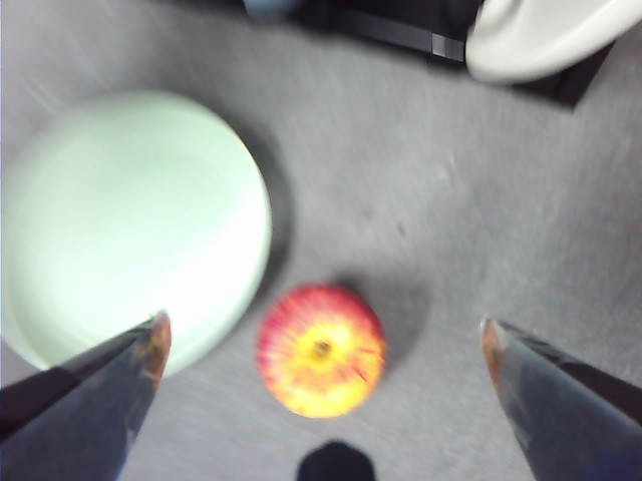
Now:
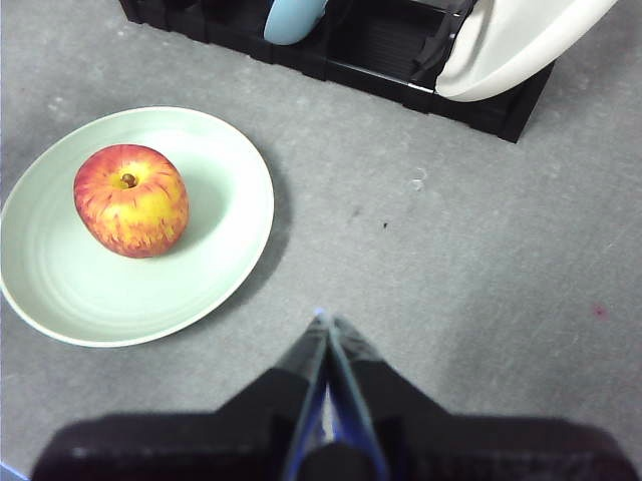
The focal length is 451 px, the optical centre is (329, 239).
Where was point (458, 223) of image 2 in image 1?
[491, 226]
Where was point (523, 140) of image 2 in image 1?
[582, 108]
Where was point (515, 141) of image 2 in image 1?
[572, 110]
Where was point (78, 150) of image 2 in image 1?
[66, 159]
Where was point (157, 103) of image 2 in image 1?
[147, 87]
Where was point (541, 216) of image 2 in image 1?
[598, 214]
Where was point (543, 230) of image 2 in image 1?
[599, 233]
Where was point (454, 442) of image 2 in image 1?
on the gripper
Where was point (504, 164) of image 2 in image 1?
[554, 143]
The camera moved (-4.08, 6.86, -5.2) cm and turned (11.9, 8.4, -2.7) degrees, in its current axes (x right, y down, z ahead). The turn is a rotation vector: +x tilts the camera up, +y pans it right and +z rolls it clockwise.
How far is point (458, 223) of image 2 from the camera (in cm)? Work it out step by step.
Same point in image 1: (491, 226)
Lens distortion: small
With the camera's turn undone = (491, 226) rotated by (-11.9, -8.4, 2.7) degrees = (420, 325)
Disparity in y = 325 - 223 = 102 px
Pixels from centre = 325 - 239 = 86 px
Depth = (focal length · move down - pixels from centre · move ahead) / disparity = (451 · 6.86 - 86 · (-5.2)) / 102 = (3093.86 - (-447.2)) / 102 = 3541.06 / 102 = 34.7 cm
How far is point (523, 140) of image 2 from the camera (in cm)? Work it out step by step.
Same point in image 1: (582, 108)
Lens distortion: small
With the camera's turn undone = (582, 108) rotated by (-11.9, -8.4, 2.7) degrees = (498, 220)
Disparity in y = 220 - 140 = 80 px
Pixels from centre = 220 - 239 = -19 px
Depth = (focal length · move down - pixels from centre · move ahead) / disparity = (451 · 6.86 - (-19) · (-5.2)) / 80 = (3093.86 - 98.8) / 80 = 2995.06 / 80 = 37.4 cm
